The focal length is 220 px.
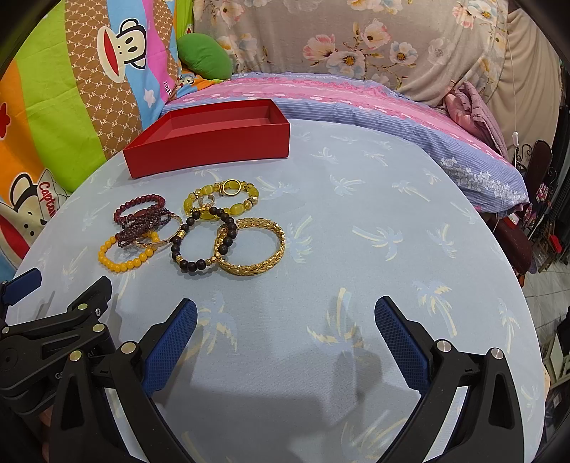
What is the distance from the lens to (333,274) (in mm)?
164

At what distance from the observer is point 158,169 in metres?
0.27

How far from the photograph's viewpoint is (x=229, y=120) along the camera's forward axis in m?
0.44

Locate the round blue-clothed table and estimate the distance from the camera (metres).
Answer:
(374,232), 0.198 metres

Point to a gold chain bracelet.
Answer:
(249, 271)

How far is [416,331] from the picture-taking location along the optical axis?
7.5 cm

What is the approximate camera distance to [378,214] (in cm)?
21.6

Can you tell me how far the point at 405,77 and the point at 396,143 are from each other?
0.99m

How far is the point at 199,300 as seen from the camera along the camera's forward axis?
0.474ft

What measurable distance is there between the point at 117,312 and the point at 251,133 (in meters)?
0.25

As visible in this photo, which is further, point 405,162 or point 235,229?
point 405,162

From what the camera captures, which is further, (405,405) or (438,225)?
(438,225)

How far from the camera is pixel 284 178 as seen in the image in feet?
0.84

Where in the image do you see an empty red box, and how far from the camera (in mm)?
(210, 153), 269 mm

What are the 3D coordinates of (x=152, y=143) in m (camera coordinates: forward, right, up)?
(0.235, -0.177, 0.128)

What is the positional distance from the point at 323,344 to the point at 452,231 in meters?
0.20

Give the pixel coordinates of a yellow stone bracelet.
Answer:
(249,192)

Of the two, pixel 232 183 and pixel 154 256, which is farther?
pixel 232 183

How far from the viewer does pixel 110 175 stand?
0.28m

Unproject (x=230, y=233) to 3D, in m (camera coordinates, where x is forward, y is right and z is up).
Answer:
(0.172, -0.044, 0.005)

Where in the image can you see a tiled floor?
[542, 292]

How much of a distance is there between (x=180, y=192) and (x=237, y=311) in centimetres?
16.8
